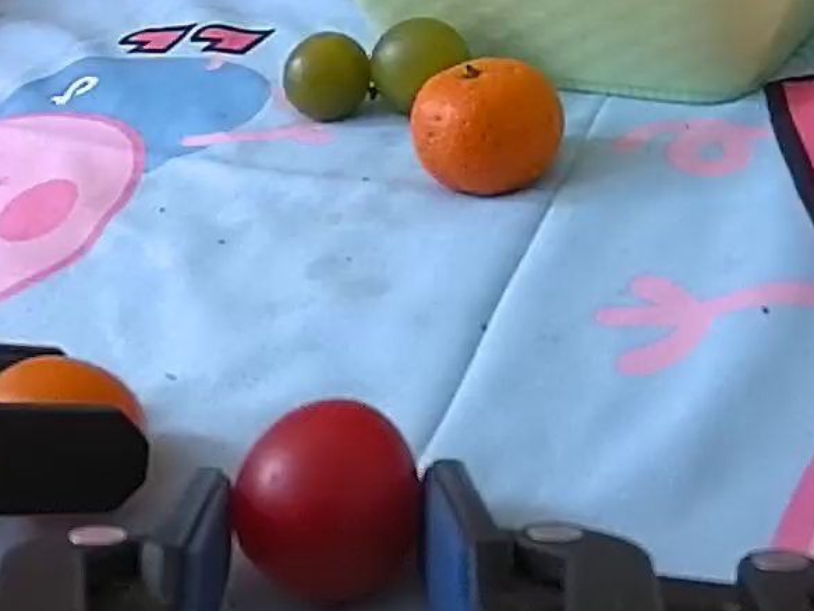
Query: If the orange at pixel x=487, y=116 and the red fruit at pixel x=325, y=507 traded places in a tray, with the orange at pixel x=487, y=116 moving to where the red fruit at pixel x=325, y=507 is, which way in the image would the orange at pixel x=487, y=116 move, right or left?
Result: left
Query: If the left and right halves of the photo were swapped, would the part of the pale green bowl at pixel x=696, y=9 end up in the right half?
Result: no
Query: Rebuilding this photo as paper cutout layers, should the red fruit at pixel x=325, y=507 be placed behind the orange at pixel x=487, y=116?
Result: no
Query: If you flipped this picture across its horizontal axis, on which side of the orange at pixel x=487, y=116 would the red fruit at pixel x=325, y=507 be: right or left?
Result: left
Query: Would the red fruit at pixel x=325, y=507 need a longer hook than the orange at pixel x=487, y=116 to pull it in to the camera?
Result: no
